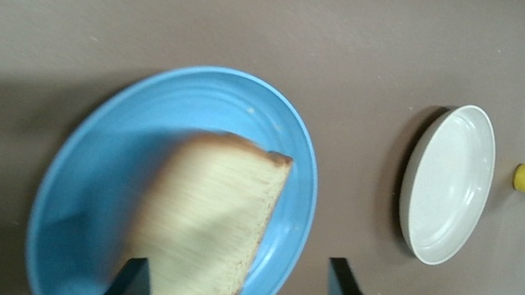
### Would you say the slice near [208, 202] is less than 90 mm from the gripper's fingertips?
Yes.

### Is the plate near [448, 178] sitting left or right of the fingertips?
right

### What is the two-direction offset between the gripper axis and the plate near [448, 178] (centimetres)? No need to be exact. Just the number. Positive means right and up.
[25, -3]

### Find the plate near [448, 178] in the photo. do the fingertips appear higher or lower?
Lower.

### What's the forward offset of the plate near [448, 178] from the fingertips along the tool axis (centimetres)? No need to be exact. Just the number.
33

